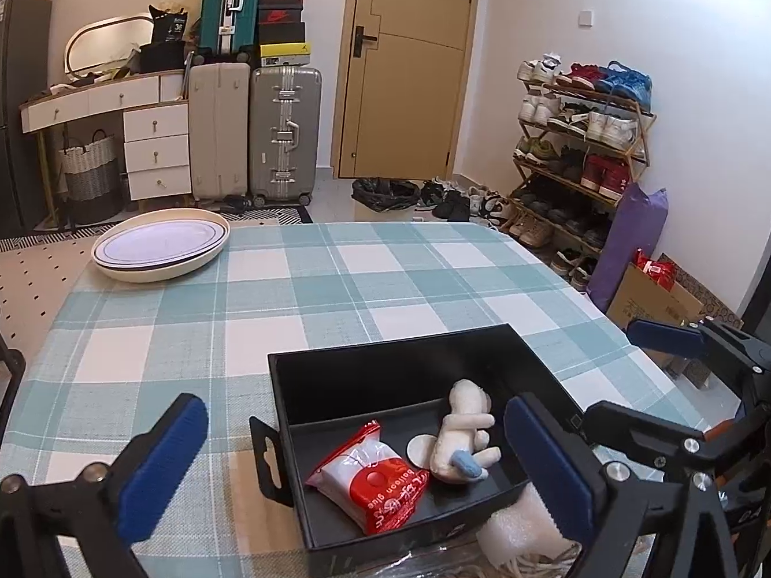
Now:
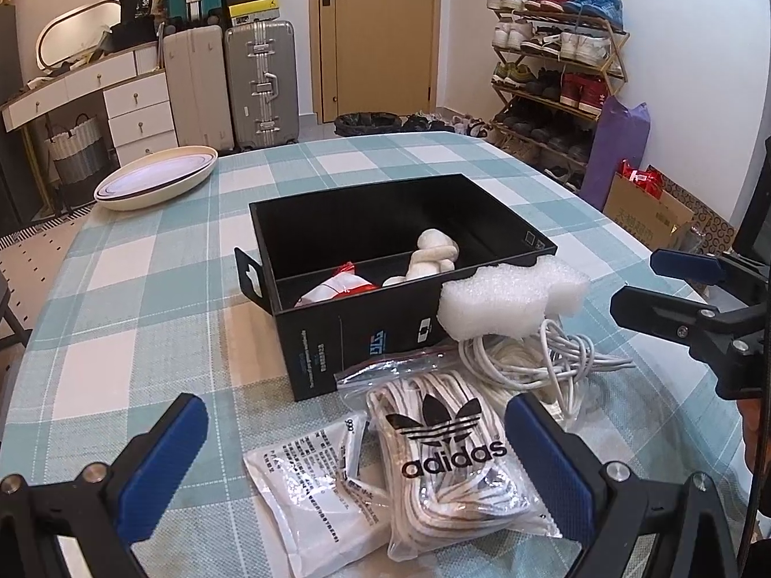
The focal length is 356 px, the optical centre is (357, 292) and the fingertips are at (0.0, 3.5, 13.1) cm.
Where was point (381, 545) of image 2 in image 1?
out of view
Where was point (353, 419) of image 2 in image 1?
out of view
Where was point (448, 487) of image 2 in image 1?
out of view
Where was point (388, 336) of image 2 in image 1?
[416, 532]
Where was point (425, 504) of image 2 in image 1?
out of view
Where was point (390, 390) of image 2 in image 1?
out of view
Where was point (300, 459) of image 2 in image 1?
out of view
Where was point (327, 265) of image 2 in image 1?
[347, 414]
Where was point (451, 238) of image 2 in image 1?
[485, 391]
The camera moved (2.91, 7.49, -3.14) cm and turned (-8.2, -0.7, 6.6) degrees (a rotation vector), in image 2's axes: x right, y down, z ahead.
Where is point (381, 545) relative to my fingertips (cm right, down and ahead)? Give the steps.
In image 1: out of view, so can't triangulate
Depth by eye ≈ 13.2 cm
Right of the camera ≈ 1.1 cm
Down from the camera ≈ 11.5 cm
Offset = (right, down, depth) - fingertips = (1.1, 11.5, 13.2) - (0.0, 3.5, 13.1) = (1.1, 8.0, 0.1) cm
Would the fingertips close on that exact spot? no
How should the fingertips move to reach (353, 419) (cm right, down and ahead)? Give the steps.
In image 1: out of view, so can't triangulate
Depth by eye ≈ 17.0 cm
Right of the camera ≈ -0.2 cm
Down from the camera ≈ 6.3 cm
Offset = (right, down, depth) - fingertips = (-0.2, 6.3, 17.0) - (0.0, 3.5, 13.1) = (-0.2, 2.8, 3.9) cm
Would the fingertips close on that exact spot? no
